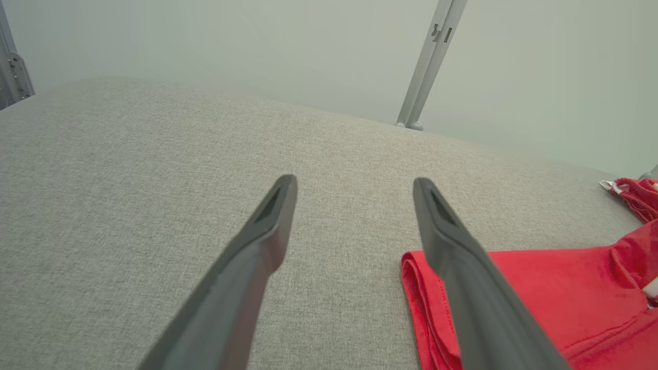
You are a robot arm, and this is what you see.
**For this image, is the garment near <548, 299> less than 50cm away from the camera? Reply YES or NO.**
YES

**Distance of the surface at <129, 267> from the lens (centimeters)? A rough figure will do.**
19cm

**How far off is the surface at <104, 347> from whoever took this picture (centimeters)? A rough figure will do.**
16cm

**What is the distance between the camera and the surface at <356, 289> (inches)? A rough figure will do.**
8in

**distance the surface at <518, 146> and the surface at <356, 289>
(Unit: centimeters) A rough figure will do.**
87cm

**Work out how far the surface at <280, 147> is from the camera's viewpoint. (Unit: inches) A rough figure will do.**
13in

